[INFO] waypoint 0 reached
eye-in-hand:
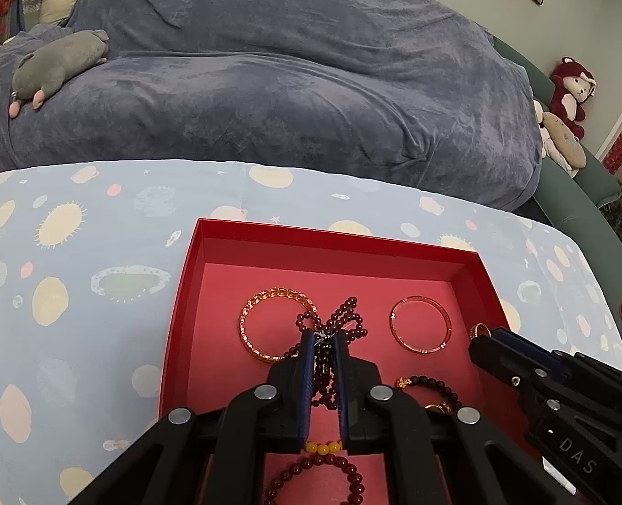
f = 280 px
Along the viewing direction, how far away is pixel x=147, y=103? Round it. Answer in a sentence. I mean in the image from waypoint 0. Pixel x=147, y=103 sits 56cm from the camera.
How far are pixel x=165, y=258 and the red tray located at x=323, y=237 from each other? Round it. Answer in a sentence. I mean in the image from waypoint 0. The estimated distance from the red tray located at x=323, y=237 to pixel x=165, y=258 is 13cm.
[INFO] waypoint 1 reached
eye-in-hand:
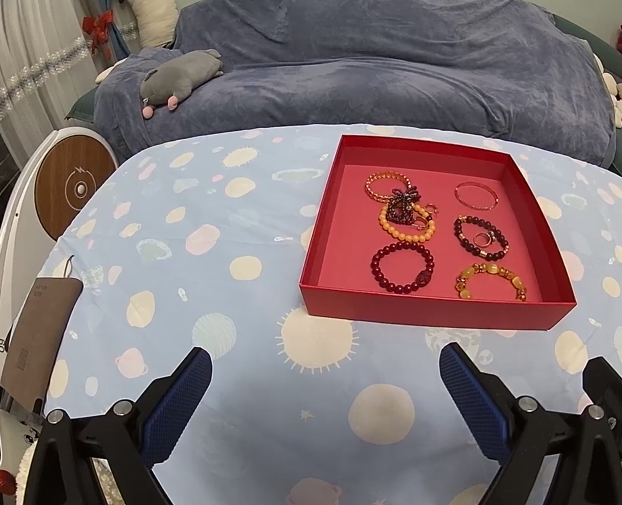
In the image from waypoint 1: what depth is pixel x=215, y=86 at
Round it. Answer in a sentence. The distance from the camera to pixel x=215, y=86 is 95cm.
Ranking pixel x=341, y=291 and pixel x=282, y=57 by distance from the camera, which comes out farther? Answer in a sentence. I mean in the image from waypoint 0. Of pixel x=341, y=291 and pixel x=282, y=57, the one farther from the camera is pixel x=282, y=57.
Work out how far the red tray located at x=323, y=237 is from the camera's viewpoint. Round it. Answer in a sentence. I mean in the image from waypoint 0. Along the camera's viewing axis, the red tray located at x=323, y=237 is 20cm out.
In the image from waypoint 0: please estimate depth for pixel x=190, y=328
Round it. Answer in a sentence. Pixel x=190, y=328 appears at a camera distance of 17cm.
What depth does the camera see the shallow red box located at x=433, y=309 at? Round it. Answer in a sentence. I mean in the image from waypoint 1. The shallow red box located at x=433, y=309 sits 20cm from the camera.
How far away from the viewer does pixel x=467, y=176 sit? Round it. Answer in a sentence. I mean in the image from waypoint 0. The range from the camera to pixel x=467, y=176 is 81cm.
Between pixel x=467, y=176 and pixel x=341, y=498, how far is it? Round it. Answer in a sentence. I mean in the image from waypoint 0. The 3D distance between pixel x=341, y=498 and pixel x=467, y=176 comes to 95cm.
